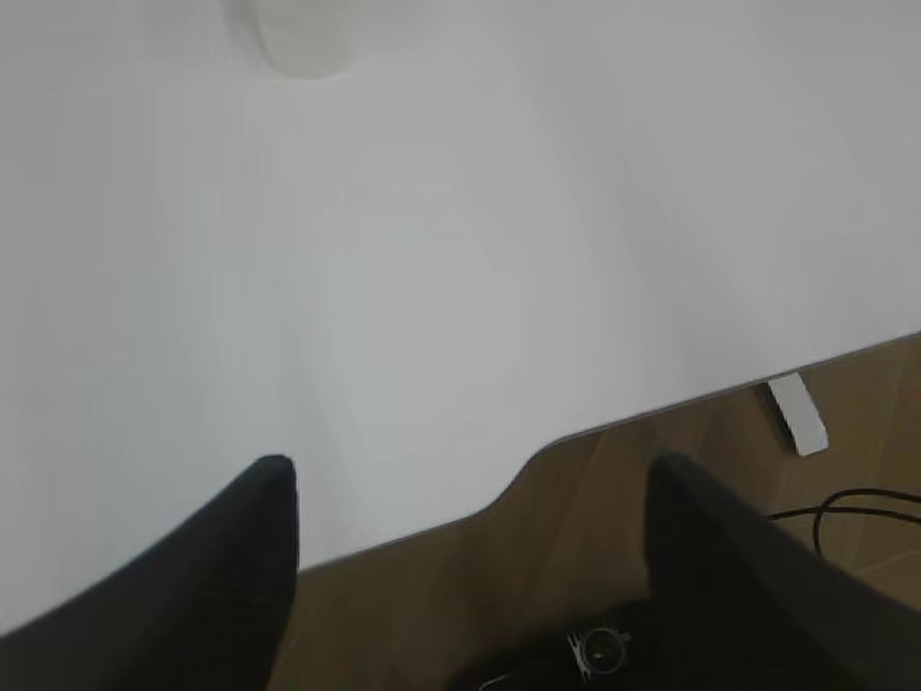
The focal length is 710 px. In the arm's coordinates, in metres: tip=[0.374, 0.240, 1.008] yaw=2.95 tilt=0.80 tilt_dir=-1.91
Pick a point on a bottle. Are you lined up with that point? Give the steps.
Bottle: pixel (305, 32)
Spot straight below the gripper: (360, 622)
Gap right in the image ≈ -0.067 m
Gap up in the image ≈ 0.303 m
Image right, in the arm's axes = (cos(yaw), sin(yaw)) = (cos(2.95), sin(2.95)) = (-0.982, 0.190)
Image up, in the arm's axes = (-sin(yaw), cos(yaw)) = (-0.190, -0.982)
Move = gap right × image right + gap up × image up = -0.067 × (-0.982, 0.190) + 0.303 × (-0.190, -0.982) = (0.008, -0.310) m
New position = tip + move = (0.374, 0.240) + (0.008, -0.310) = (0.382, -0.070) m
Distance to move = √(0.008² + (-0.310)²) = 0.310 m
Lined up (within 0.02 m)? 0.310 ≥ 0.02, so no
